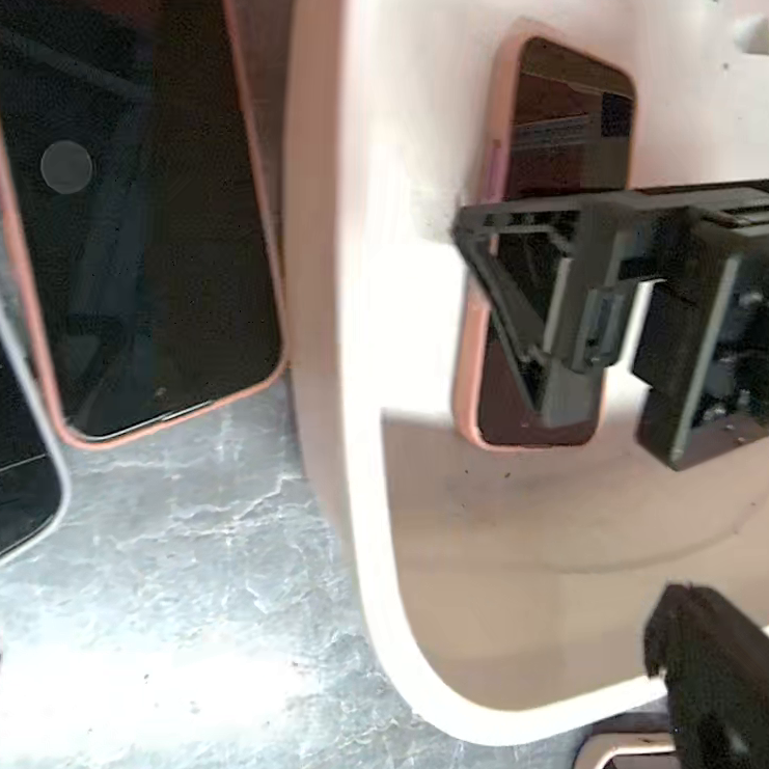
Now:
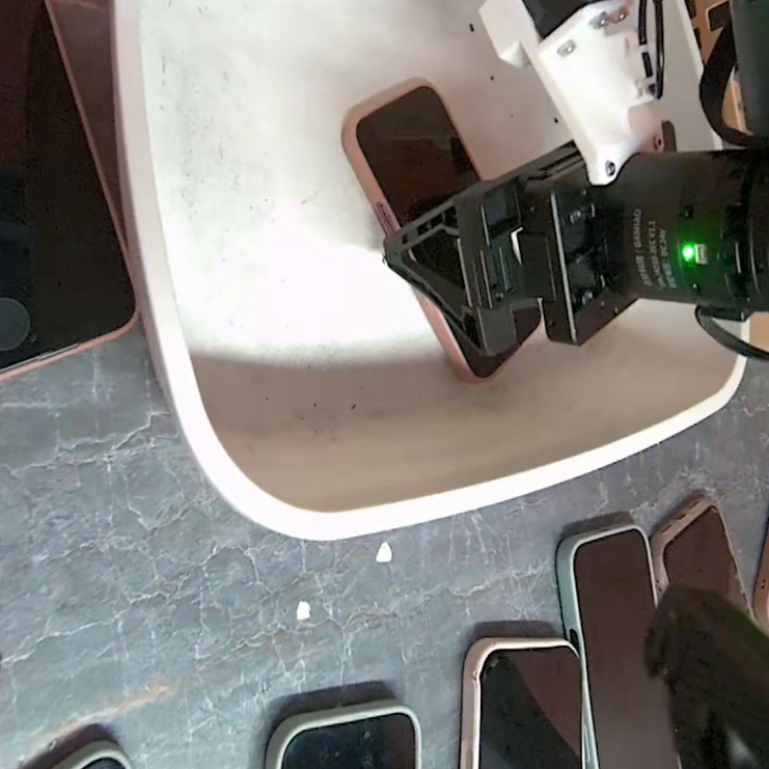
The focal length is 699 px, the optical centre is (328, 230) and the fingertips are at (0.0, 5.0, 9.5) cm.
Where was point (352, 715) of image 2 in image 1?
out of view
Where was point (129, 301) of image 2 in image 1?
[271, 339]
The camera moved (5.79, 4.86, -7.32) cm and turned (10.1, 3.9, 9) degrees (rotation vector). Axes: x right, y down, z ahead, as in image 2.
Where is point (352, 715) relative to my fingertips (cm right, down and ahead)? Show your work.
Match in image 1: out of view, so can't triangulate
Depth by eye ≈ 29.6 cm
Right of the camera ≈ 1.0 cm
Down from the camera ≈ 19.3 cm
Offset = (right, down, depth) - fingertips = (1.0, 19.3, 29.6) - (0.0, 5.0, 9.5) = (1.0, 14.3, 20.1) cm
Between the fingers? no
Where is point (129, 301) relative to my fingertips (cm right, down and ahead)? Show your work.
Match in image 1: (271, 339)
Lens distortion: small
Without the rotation = (271, 339) rotated by (-10.1, -3.9, -9) degrees = (248, 483)
Disparity in y = 483 - 301 = 182 px
Pixels from centre = 483 - 230 = 253 px
Depth = (focal length × move down - pixels from centre × move ahead) / disparity = (699 × 4.86 - 253 × (-7.32)) / 182 = (3397.14 - (-1851.96)) / 182 = 5249.1 / 182 = 28.8 cm
Right of the camera = (x - centre x) × depth / focal length = (129 - 328) × 28.8 / 699 = -8.2 cm
Down from the camera = (y - centre y) × depth / focal length = (301 - 230) × 28.8 / 699 = 2.9 cm
Offset = (right, down, depth) - fingertips = (-8.2, 2.9, 28.8) - (0.0, 5.0, 9.5) = (-8.2, -2.1, 19.3) cm
Between the fingers? no
